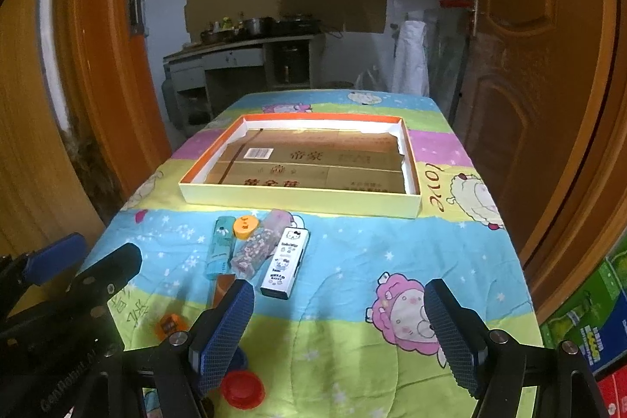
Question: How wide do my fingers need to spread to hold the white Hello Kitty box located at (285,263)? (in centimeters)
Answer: 2.7

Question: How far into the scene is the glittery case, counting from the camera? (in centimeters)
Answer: 24.4

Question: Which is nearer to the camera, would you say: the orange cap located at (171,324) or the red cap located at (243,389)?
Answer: red cap

